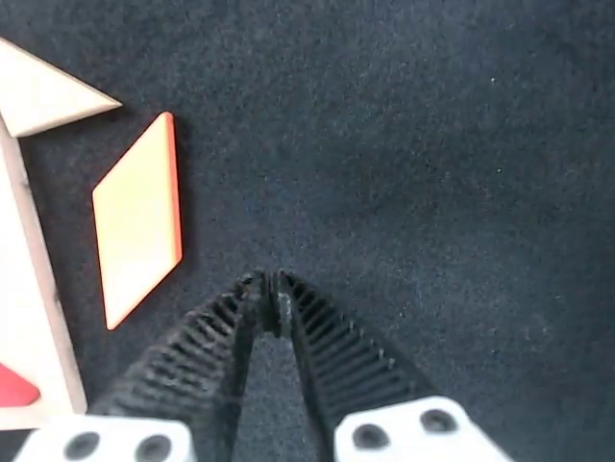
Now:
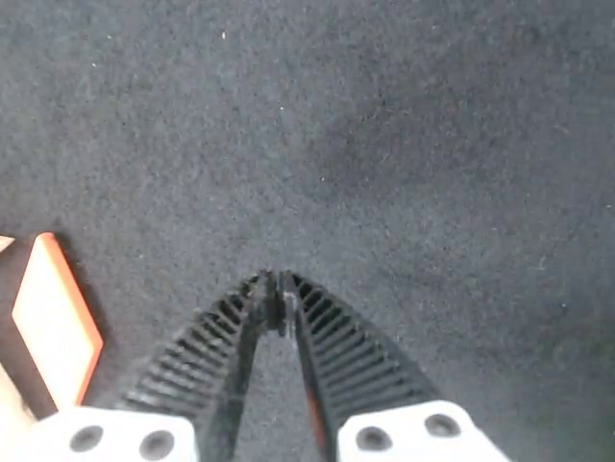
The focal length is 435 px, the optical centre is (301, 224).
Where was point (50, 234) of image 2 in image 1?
[171, 116]
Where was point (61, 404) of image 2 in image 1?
[111, 309]
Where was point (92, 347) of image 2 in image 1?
[174, 259]
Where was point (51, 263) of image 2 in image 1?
[164, 150]
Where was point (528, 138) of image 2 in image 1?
out of view
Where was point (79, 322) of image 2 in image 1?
[170, 227]
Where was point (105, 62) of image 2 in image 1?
out of view
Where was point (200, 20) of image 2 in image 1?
out of view
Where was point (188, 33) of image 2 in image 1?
out of view
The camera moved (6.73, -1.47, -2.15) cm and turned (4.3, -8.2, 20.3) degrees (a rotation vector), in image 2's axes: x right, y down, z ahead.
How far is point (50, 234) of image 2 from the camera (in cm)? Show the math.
In image 1: (171, 116)
Lens distortion: small
Corrected for the turn = (171, 116) rotated by (-4.3, 8.2, -20.3) degrees = (214, 191)
Shift in x = 214 - 50 = 164 px
Pixels from centre = 214 - 301 = -87 px
Depth = (focal length * move right - pixels from centre * move ahead) / shift = (435 * 6.73 - (-87) * (-2.15)) / 164 = (2927.55 - 187.05) / 164 = 2740.5 / 164 = 16.7 cm
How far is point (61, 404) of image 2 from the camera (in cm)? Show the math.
In image 1: (111, 309)
Lens distortion: small
Corrected for the turn = (111, 309) rotated by (-4.3, 8.2, -20.3) degrees = (222, 387)
Shift in x = 222 - 61 = 161 px
Pixels from centre = 222 - 301 = -79 px
Depth = (focal length * move right - pixels from centre * move ahead) / shift = (435 * 6.73 - (-79) * (-2.15)) / 161 = (2927.55 - 169.85) / 161 = 2757.7 / 161 = 17.1 cm
